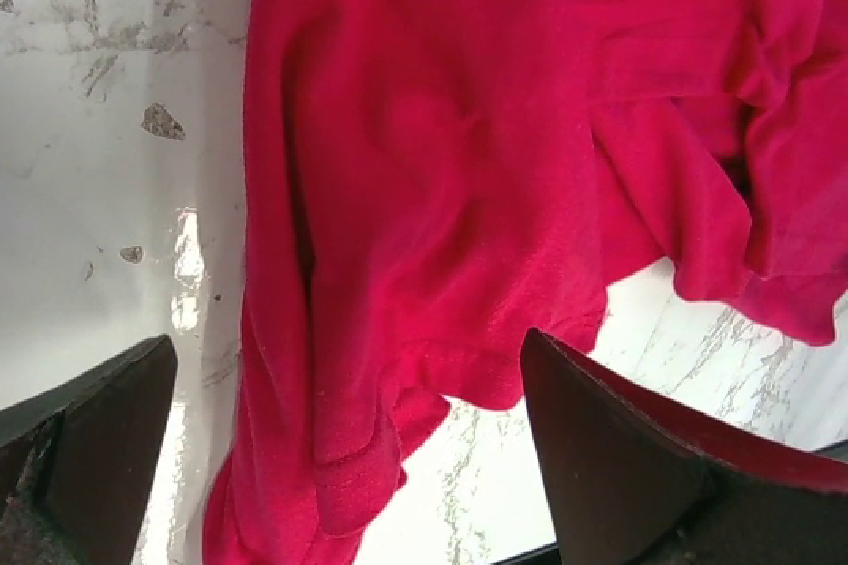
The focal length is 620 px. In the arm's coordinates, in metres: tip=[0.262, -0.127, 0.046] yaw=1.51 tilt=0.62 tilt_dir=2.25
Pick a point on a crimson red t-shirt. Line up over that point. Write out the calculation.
Crimson red t-shirt: at (520, 95)
Spot straight below the gripper: (344, 349)
Error right in the image ≈ 0.053 m
Error up in the image ≈ 0.053 m
Image right, in the arm's axes = (cos(yaw), sin(yaw)) = (cos(1.51), sin(1.51)) = (0.061, 0.998)
Image up, in the arm's axes = (-sin(yaw), cos(yaw)) = (-0.998, 0.061)
Move = error right · image right + error up · image up = 0.053 · (0.061, 0.998) + 0.053 · (-0.998, 0.061) = (-0.050, 0.056) m
New position = tip + move = (0.262, -0.127) + (-0.050, 0.056) = (0.212, -0.071) m
Distance to move = √((-0.050)² + 0.056²) = 0.075 m
Already lined up (within 0.02 m)? 0.075 ≥ 0.02, so no
